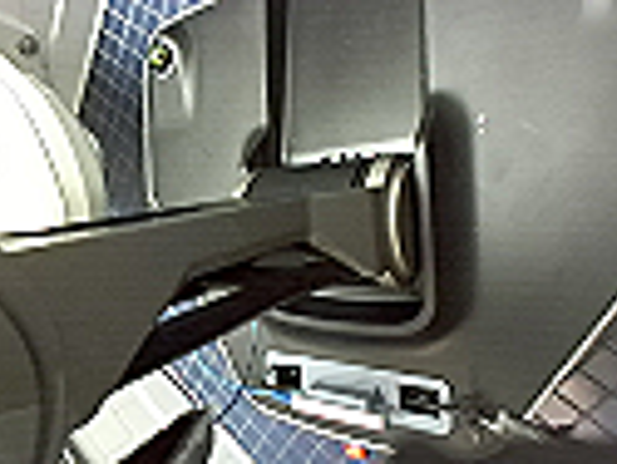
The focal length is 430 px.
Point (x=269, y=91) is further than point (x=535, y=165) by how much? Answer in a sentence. Seen from the camera, point (x=269, y=91) lies further off than point (x=535, y=165) by about 140mm.
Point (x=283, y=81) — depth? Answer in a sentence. Relative to the camera, point (x=283, y=81) sits at a depth of 530mm.
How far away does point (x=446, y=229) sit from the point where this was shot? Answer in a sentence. The photo places point (x=446, y=229) at a depth of 421mm.
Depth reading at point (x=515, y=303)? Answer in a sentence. From the viewpoint of this photo, point (x=515, y=303) is 400mm away.
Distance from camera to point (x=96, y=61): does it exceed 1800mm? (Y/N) N
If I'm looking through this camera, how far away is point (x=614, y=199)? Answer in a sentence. The estimated depth of point (x=614, y=199) from the camera is 359mm.
